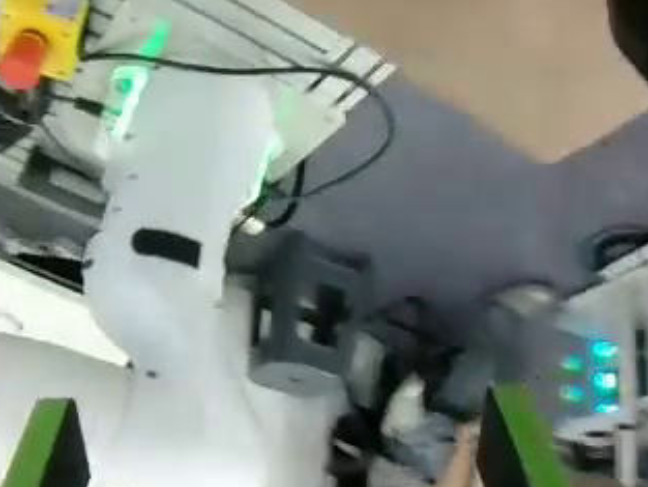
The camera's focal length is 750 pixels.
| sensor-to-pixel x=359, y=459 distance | 251 cm. |
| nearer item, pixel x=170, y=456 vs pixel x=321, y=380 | Pixel x=170, y=456. |
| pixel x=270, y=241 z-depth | 242 cm. |
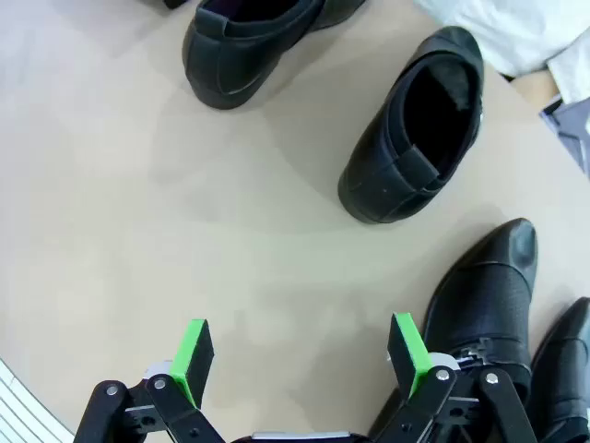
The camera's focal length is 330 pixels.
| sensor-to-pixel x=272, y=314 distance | 25 cm. |
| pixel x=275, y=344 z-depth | 25 cm. |
